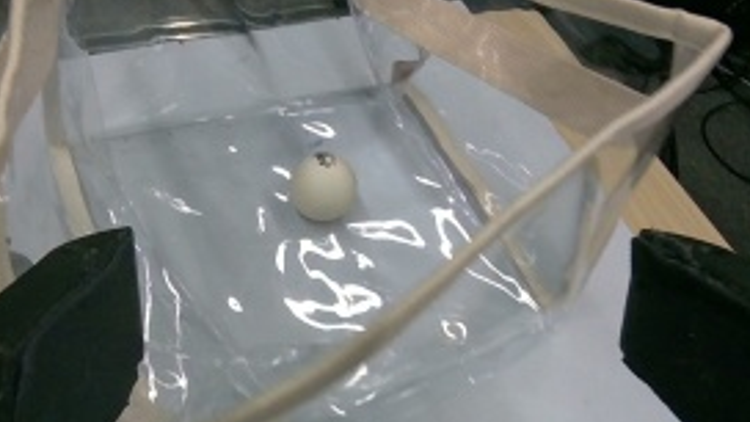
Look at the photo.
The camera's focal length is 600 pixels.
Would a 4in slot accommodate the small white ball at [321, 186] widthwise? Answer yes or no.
yes
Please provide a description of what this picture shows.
A small, pale, round object with a dark mark on top rests in a clear plastic container with beige edging, with two dark gripper fingers visible at the sides of the view.
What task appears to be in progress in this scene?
The gripper appears to be picking up an item from, or placing it into, a container.
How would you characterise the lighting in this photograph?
Overhead light appears to produce bright, glaring reflections on the shiny surface.
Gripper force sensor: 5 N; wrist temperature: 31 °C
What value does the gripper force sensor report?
5 N
